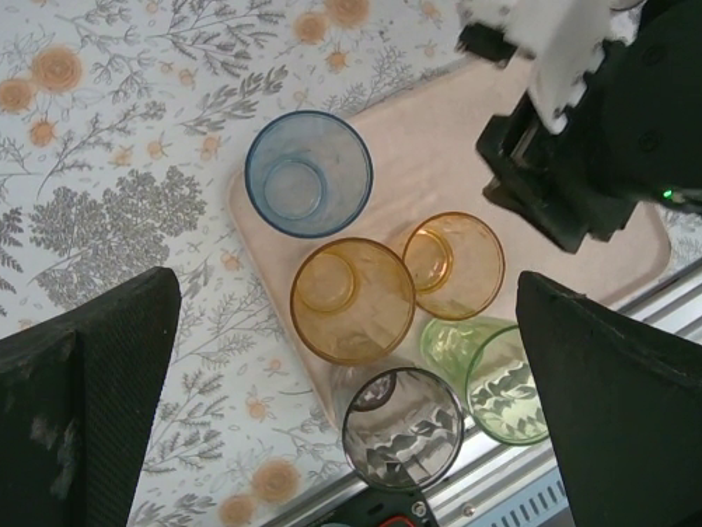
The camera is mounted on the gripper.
1. How far ahead along the tool axis is the pale pink tray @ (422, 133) from the TCP in cm? Answer in a sentence.
It's 30.6 cm.
2. Figure out whether the pale pink tray lies left or right of the hand. Tell me briefly.
Right, no doubt.
